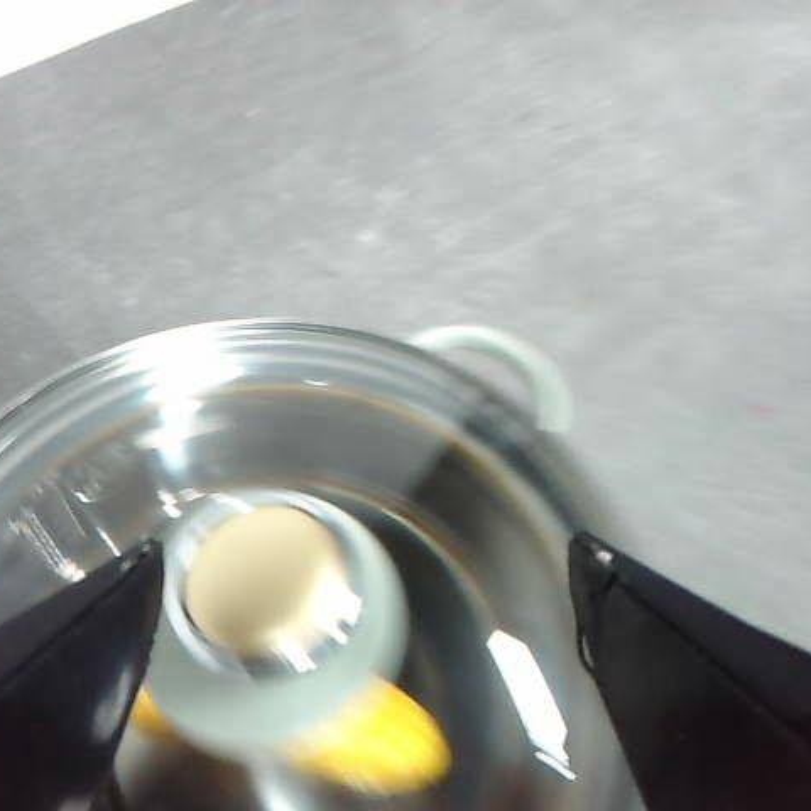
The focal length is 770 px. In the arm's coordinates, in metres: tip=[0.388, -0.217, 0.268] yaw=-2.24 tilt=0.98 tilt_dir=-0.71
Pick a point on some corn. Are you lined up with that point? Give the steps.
Corn: at (381, 744)
Spot straight below the gripper: (350, 693)
Gap right in the picture ≈ 0.013 m
Gap up in the picture ≈ 0.006 m (measured in the arm's xy plane; from this camera angle, the point appears below the landing spot)
Picture right, in the arm's axes = (cos(yaw), sin(yaw)) = (cos(-2.24), sin(-2.24)) = (-0.620, -0.784)
Picture up, in the arm's axes = (-sin(yaw), cos(yaw)) = (0.784, -0.620)
Move = gap right × picture right + gap up × picture up = 0.013 × (-0.620, -0.784) + 0.006 × (0.784, -0.620) = (-0.003, -0.014) m
Goal = tip + move = (0.388, -0.217) + (-0.003, -0.014) = (0.385, -0.231) m
Distance to move = √((-0.003)² + (-0.014)²) = 0.014 m
Lined up (within 0.02 m)? 0.014 < 0.02, so yes
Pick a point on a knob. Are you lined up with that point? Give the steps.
Knob: at (272, 617)
Spot straight below the gripper: (350, 693)
Gap right in the picture ≈ -0.020 m
Gap up in the picture ≈ 0.011 m
Picture right, in the arm's axes = (cos(yaw), sin(yaw)) = (cos(-2.24), sin(-2.24)) = (-0.620, -0.784)
Picture up, in the arm's axes = (-sin(yaw), cos(yaw)) = (0.784, -0.620)
Move = gap right × picture right + gap up × picture up = -0.020 × (-0.620, -0.784) + 0.011 × (0.784, -0.620) = (0.021, 0.009) m
Goal = tip + move = (0.388, -0.217) + (0.021, 0.009) = (0.409, -0.208) m
Distance to move = √(0.021² + 0.009²) = 0.023 m
Lined up (within 0.02 m)? 0.023 ≥ 0.02, so no
